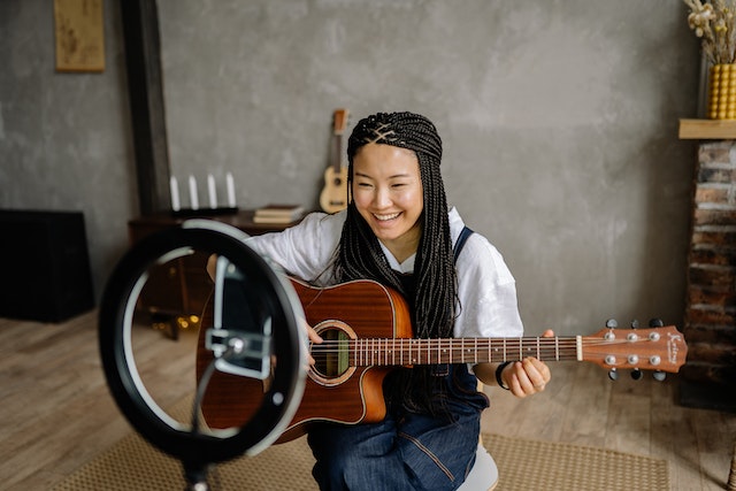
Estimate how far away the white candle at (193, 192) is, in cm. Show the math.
Endpoints: (191, 175), (195, 209)
Physical size ≈ 17.2 cm
Apparent size = √((195 - 191)² + (209 - 175)²) = 34 px
Focal length ≈ 650 px
Depth = focal length × physical size / apparent size = 650 × 17.2 / 34 = 328.8 cm
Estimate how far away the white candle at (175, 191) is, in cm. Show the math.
Endpoints: (173, 175), (176, 211)
Physical size ≈ 17.4 cm
Apparent size = √((176 - 173)² + (211 - 175)²) = 36 px
Depth = focal length × physical size / apparent size = 650 × 17.4 / 36 = 314.2 cm
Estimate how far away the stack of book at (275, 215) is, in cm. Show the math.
Endpoints: (253, 213), (303, 213)
Physical size ≈ 21.8 cm
Apparent size = 303 - 253 = 50 px
Depth = focal length × physical size / apparent size = 650 × 21.8 / 50 = 283.4 cm
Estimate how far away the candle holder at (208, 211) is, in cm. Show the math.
Endpoints: (170, 214), (239, 211)
Physical size ≈ 32.7 cm
Apparent size = √((239 - 170)² + (214 - 211)²) = 69 px
Depth = focal length × physical size / apparent size = 650 × 32.7 / 69 = 308.0 cm
